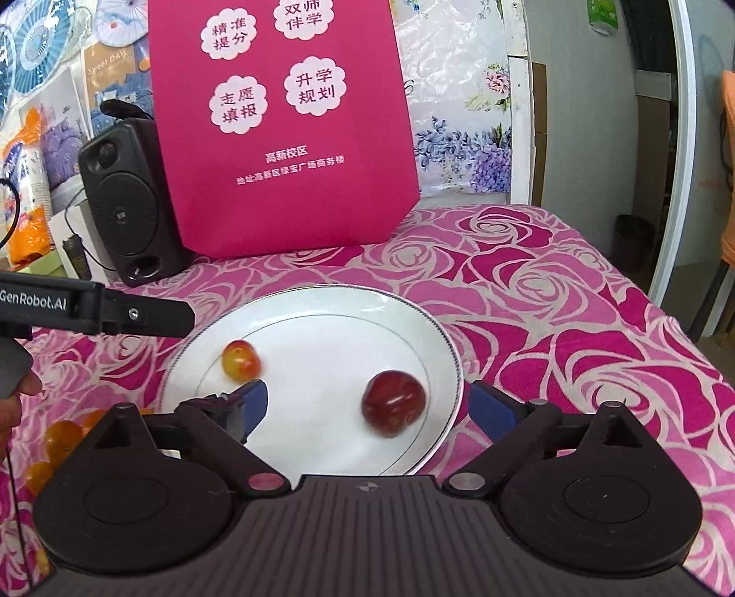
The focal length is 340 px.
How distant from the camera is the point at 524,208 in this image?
45.3 cm

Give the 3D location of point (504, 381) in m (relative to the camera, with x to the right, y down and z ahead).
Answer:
(0.090, 0.056, 0.211)

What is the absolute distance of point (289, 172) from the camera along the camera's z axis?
1.167 feet

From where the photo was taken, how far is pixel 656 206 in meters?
1.311

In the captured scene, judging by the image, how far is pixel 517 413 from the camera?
95 millimetres

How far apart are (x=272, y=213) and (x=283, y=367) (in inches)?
7.96

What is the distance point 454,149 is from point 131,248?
479 millimetres

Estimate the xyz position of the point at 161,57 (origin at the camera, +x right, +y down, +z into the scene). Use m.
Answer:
(-0.249, -0.289, 0.279)

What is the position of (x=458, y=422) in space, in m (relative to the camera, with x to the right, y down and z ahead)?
(0.054, 0.075, 0.193)

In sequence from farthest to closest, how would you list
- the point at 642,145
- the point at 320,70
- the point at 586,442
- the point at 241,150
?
the point at 642,145, the point at 241,150, the point at 320,70, the point at 586,442

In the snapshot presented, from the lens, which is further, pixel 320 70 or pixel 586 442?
pixel 320 70

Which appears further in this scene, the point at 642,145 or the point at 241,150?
the point at 642,145

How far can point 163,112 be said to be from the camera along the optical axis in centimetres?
30.9

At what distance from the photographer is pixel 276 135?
339mm

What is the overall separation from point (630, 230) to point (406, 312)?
6.160 ft

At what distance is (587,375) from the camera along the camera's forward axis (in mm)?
197

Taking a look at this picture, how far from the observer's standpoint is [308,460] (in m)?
0.180

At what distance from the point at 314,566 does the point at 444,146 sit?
20.18 inches

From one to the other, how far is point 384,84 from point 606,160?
169.4 cm

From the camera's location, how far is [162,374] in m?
0.254

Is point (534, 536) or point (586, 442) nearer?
point (534, 536)

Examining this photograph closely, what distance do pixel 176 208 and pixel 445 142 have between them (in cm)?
37.9

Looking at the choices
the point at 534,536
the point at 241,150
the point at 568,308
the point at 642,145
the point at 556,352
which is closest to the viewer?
the point at 534,536
